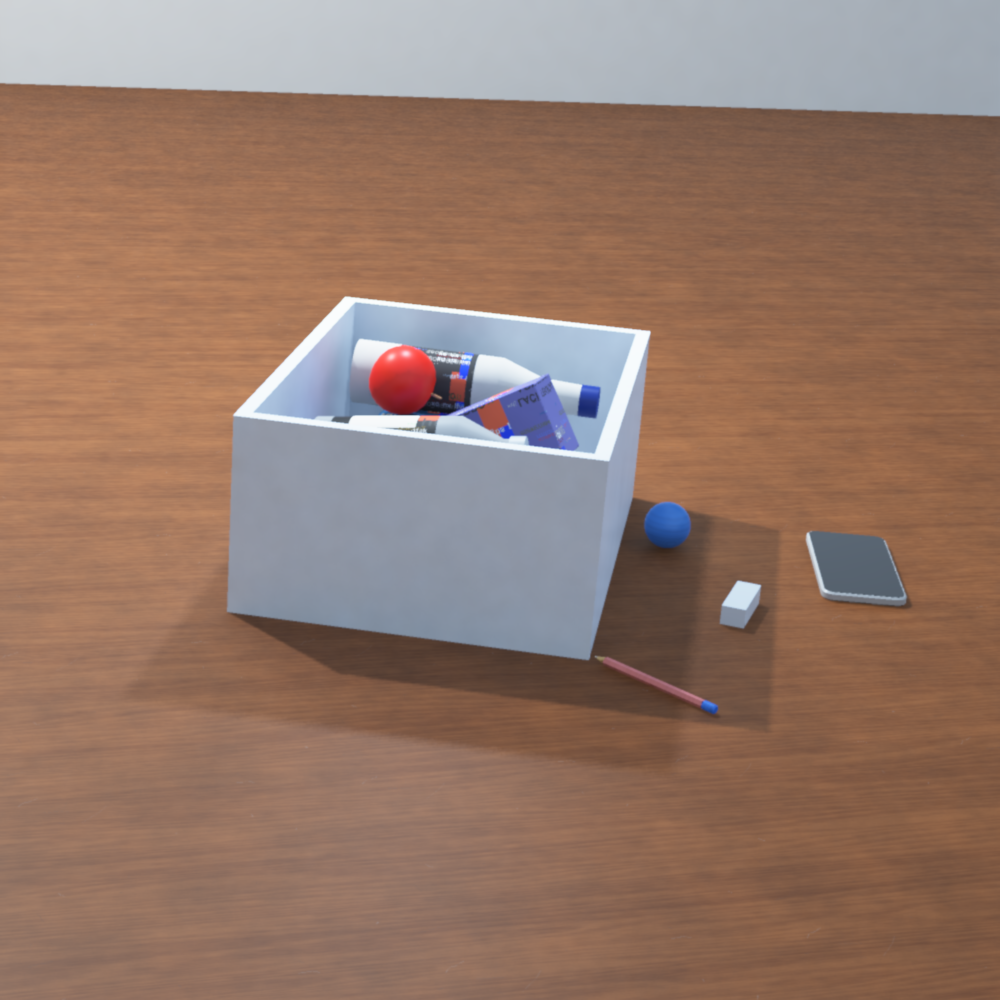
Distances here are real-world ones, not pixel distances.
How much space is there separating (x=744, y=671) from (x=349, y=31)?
283.6 cm

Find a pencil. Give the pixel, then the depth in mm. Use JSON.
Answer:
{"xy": [658, 684], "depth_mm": 1557}

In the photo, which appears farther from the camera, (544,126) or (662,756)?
(544,126)

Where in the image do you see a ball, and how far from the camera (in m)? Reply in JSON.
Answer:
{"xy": [667, 525], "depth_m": 1.826}

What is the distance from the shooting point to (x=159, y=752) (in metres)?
1.401

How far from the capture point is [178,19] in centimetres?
405.8

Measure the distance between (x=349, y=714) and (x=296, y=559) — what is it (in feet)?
0.596

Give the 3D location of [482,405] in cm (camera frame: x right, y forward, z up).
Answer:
(-1.5, 172.3, 8.2)

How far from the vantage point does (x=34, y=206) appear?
298.6 centimetres

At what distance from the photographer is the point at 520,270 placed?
2.840m

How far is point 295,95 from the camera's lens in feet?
13.594

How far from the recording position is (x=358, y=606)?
161.8cm

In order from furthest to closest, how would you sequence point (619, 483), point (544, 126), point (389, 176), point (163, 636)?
point (544, 126) > point (389, 176) > point (619, 483) > point (163, 636)

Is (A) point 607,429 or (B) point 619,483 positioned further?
(B) point 619,483

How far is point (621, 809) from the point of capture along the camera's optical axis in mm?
1375

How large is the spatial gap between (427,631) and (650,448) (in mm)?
577

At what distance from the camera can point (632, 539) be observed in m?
1.866

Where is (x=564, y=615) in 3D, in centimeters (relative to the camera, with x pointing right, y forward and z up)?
(5.2, 159.4, -9.2)

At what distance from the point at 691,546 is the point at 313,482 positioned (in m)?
0.430
